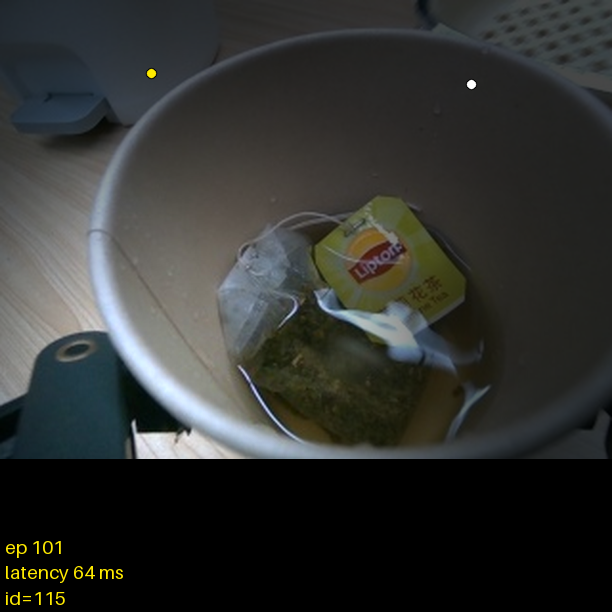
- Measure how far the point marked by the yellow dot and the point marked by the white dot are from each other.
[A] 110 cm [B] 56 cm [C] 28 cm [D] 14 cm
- [C] 28 cm
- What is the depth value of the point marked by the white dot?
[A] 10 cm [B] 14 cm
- [A] 10 cm
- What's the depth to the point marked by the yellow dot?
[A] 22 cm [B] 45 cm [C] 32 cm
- [C] 32 cm
